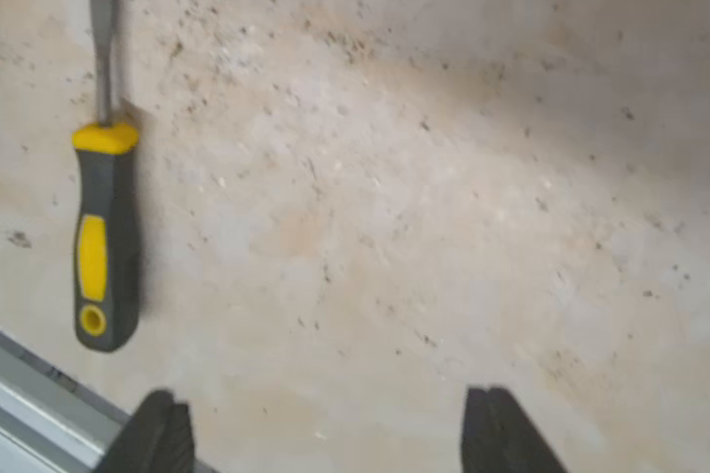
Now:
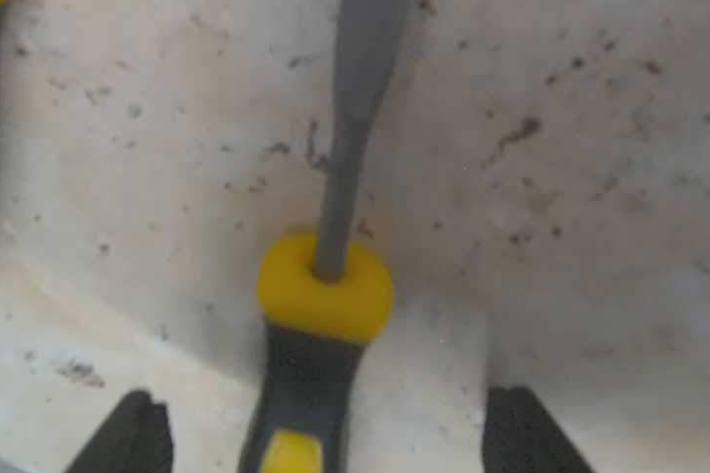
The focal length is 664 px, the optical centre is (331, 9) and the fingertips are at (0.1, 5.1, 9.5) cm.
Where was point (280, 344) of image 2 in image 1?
[83, 161]
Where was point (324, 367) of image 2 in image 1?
[100, 166]
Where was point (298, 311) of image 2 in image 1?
[90, 143]
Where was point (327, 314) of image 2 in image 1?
[104, 142]
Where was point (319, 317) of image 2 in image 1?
[100, 144]
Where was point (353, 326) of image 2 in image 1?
[117, 147]
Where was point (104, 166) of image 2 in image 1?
[22, 99]
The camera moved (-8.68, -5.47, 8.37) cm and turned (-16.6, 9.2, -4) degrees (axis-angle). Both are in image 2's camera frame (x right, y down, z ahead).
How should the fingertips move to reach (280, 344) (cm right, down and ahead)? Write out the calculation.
In image 1: (83, 161)
Lens distortion: small
Corrected for the turn = (83, 161) rotated by (16.6, -9.2, 4) degrees = (-45, -53)
Disparity in y = -53 - 344 = -397 px
Pixels from centre = -53 - 9 = -62 px
Depth = (focal length * move down - pixels from centre * move ahead) / disparity = (664 * (-5.47) - (-62) * 8.37) / (-397) = (-3632.08 - (-518.94)) / (-397) = -3113.14 / (-397) = 7.8 cm
Right of the camera ~ -0.6 cm
Down from the camera ~ 3.7 cm
From the fingertips = (right, down, depth) - fingertips = (-0.6, 3.7, 7.8) - (0.1, 5.1, 9.5) = (-0.7, -1.4, -1.7) cm
Between the fingers? no
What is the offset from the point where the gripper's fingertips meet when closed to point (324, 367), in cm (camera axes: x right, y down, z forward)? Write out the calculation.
In image 1: (100, 166)
Lens distortion: small
Corrected for the turn = (100, 166) rotated by (16.6, -9.2, 4) degrees = (-25, -46)
Disparity in y = -46 - 367 = -413 px
Pixels from centre = -46 - 9 = -55 px
Depth = (focal length * move down - pixels from centre * move ahead) / disparity = (664 * (-5.47) - (-55) * 8.37) / (-413) = (-3632.08 - (-460.35)) / (-413) = -3171.73 / (-413) = 7.7 cm
Right of the camera ~ -0.1 cm
Down from the camera ~ 3.9 cm
From the fingertips = (right, down, depth) - fingertips = (-0.1, 3.9, 7.7) - (0.1, 5.1, 9.5) = (-0.2, -1.2, -1.8) cm
Between the fingers? no
